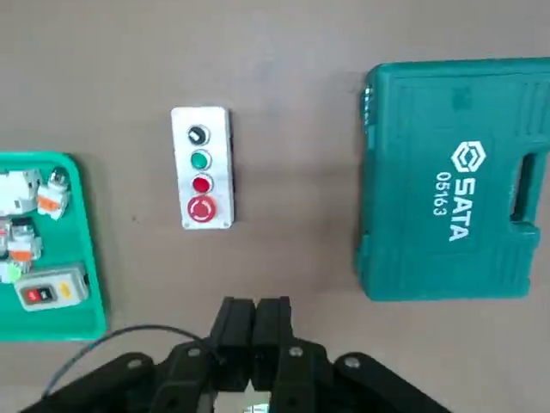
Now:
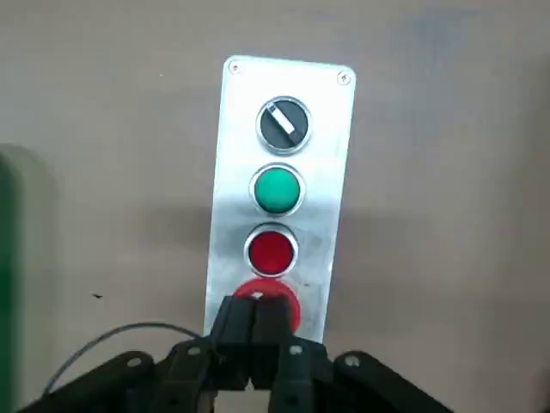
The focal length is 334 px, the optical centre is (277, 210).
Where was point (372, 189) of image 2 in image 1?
[255, 151]
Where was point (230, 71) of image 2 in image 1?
[173, 114]
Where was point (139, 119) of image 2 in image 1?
[139, 132]
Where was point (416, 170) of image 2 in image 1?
[274, 139]
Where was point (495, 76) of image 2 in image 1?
[304, 89]
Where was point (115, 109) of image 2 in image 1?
[126, 128]
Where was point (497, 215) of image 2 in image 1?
[317, 156]
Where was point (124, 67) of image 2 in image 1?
[127, 108]
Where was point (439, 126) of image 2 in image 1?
[281, 116]
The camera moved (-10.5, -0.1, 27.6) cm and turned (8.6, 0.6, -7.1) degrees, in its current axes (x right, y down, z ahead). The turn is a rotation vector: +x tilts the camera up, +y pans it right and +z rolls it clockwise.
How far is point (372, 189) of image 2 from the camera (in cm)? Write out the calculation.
Match in image 1: (255, 151)
Lens distortion: small
Corrected for the turn = (255, 151) rotated by (-8.6, -0.6, 7.1) degrees = (256, 199)
Parallax in x = 256 - 372 = -116 px
Pixels from centre = 256 - 277 = -21 px
Depth = (focal length × move right - pixels from centre × move ahead) / parallax = (334 × (-10.5) - (-21) × 27.6) / (-116) = (-3507 - (-579.6)) / (-116) = -2927.4 / (-116) = 25.2 cm
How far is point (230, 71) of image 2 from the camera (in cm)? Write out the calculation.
Match in image 1: (173, 114)
Lens distortion: small
Corrected for the turn = (173, 114) rotated by (-8.6, -0.6, 7.1) degrees = (182, 154)
Parallax in y = 154 - 71 = 83 px
Pixels from centre = 154 - 210 = -56 px
Depth = (focal length × move down - pixels from centre × move ahead) / parallax = (334 × (-0.1) - (-56) × 27.6) / 83 = (-33.4 - (-1545.6)) / 83 = 1512.2 / 83 = 18.2 cm
